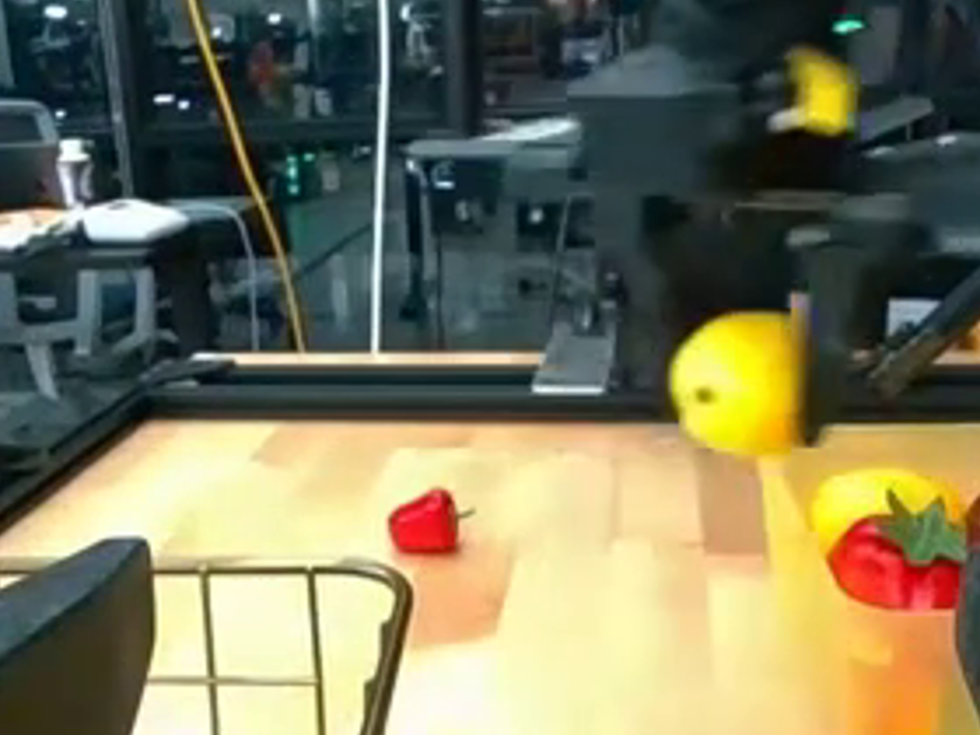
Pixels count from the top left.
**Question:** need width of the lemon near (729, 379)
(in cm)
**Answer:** 4.2

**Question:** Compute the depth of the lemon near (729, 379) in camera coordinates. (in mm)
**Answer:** 367

